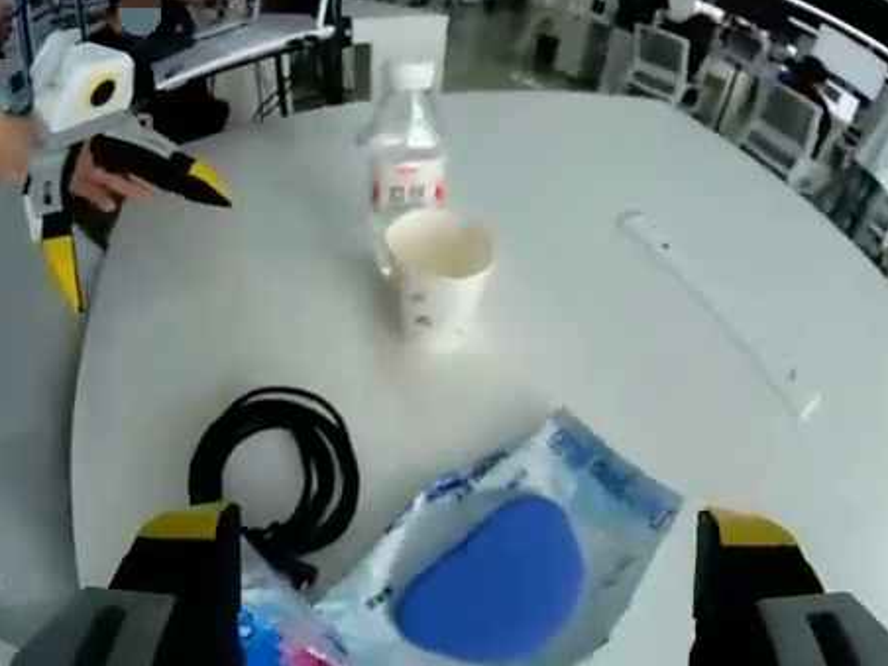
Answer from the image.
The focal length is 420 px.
Figure out whether the wipes pack at (503, 576) or the bottle is nearer the camera. Reply in plain English.
=> The wipes pack.
What gripper opening do I need for the paper cup? Reply in plain English.
=> About 59 millimeters, judging by the image.
longest dimension the paper cup
Reply in plain English.
=> Estimated 95 millimeters.
